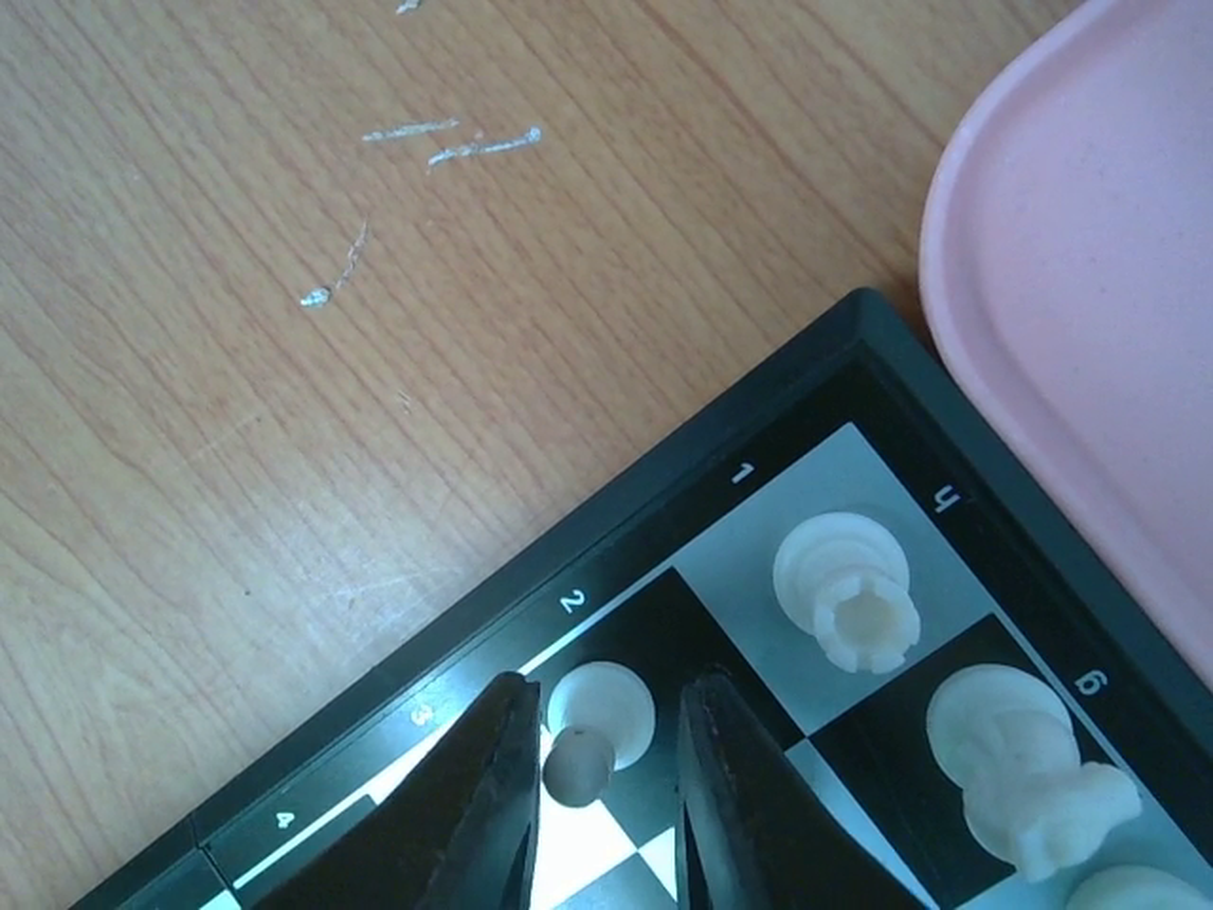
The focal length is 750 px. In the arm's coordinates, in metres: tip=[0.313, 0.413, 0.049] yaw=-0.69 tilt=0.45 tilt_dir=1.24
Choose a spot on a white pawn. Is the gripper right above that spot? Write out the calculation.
White pawn: at (599, 709)
Spot straight below the gripper: (627, 692)
Error right in the picture ≈ -0.004 m
Error up in the picture ≈ -0.003 m
Picture right, in the arm's axes = (cos(yaw), sin(yaw)) = (cos(-0.69), sin(-0.69)) = (0.771, -0.637)
Picture up, in the arm's axes = (-sin(yaw), cos(yaw)) = (0.637, 0.771)
Move = error right × picture right + error up × picture up = -0.004 × (0.771, -0.637) + (-0.003) × (0.637, 0.771) = (-0.005, 0.000) m
New position = tip + move = (0.313, 0.413) + (-0.005, 0.000) = (0.308, 0.413) m
Distance to move = √((-0.005)² + 0.000²) = 0.005 m
Lined up (within 0.02 m)? 0.005 < 0.02, so yes
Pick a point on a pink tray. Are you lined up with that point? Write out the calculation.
Pink tray: at (1068, 228)
Spot straight below the gripper: (627, 692)
Error right in the picture ≈ 0.063 m
Error up in the picture ≈ 0.068 m
Picture right, in the arm's axes = (cos(yaw), sin(yaw)) = (cos(-0.69), sin(-0.69)) = (0.771, -0.637)
Picture up, in the arm's axes = (-sin(yaw), cos(yaw)) = (0.637, 0.771)
Move = error right × picture right + error up × picture up = 0.063 × (0.771, -0.637) + 0.068 × (0.637, 0.771) = (0.092, 0.012) m
New position = tip + move = (0.313, 0.413) + (0.092, 0.012) = (0.405, 0.425) m
Distance to move = √(0.092² + 0.012²) = 0.093 m
Lined up (within 0.02 m)? 0.093 ≥ 0.02, so no
